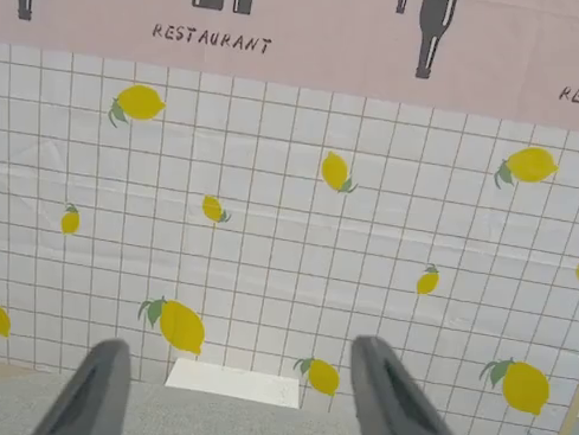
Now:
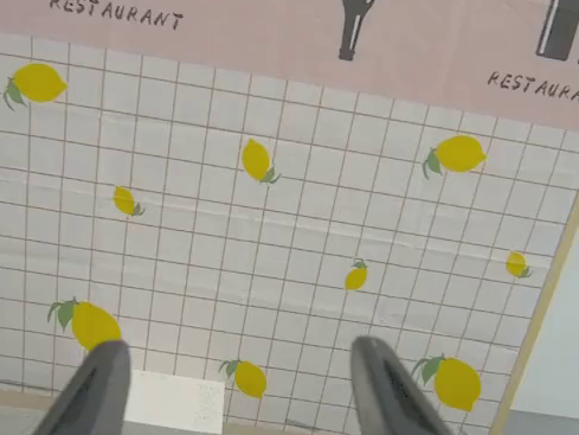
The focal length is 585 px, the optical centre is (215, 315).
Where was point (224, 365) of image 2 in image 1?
[298, 363]
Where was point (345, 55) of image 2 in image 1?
[421, 74]
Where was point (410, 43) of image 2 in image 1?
[484, 62]
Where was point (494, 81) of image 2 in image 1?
[565, 96]
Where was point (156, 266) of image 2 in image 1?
[239, 268]
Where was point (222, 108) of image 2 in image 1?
[304, 124]
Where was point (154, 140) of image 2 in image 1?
[241, 153]
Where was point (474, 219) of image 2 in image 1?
[544, 228]
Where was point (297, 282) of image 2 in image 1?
[371, 286]
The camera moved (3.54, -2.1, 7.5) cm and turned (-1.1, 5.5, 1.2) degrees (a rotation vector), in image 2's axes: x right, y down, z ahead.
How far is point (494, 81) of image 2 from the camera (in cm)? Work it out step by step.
Same point in image 1: (565, 96)
Lens distortion: too large to triangulate
Depth ≈ 79.5 cm
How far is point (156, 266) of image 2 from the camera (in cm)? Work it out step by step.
Same point in image 1: (239, 268)
Lens distortion: small
Corrected for the turn = (239, 268) rotated by (1.1, -5.5, -1.2) degrees = (182, 257)
Shift in x = 182 - 156 = 26 px
Pixels from centre = 182 - 215 = -33 px
Depth = (focal length * move right - pixels from centre * move ahead) / shift = (585 * 3.54 - (-33) * 7.5) / 26 = (2070.9 - (-247.5)) / 26 = 2318.4 / 26 = 89.2 cm
